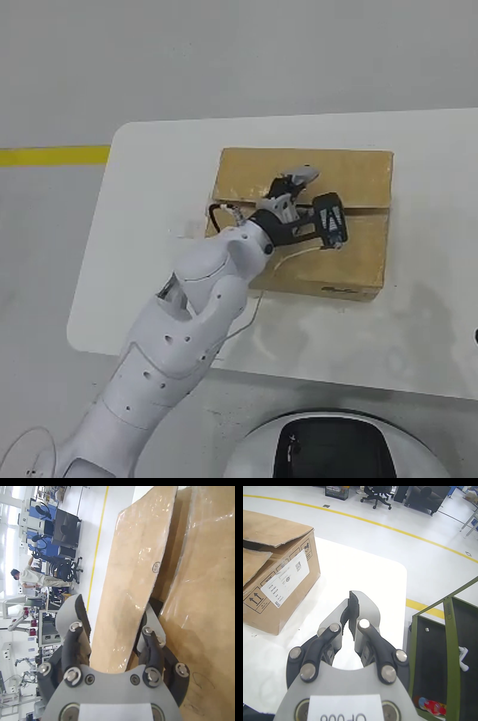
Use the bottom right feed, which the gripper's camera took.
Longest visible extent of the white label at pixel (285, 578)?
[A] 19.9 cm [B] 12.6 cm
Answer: B
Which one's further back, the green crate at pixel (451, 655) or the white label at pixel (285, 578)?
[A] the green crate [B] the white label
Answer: A
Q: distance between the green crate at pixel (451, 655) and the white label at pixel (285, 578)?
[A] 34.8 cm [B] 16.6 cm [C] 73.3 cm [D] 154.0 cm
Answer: C
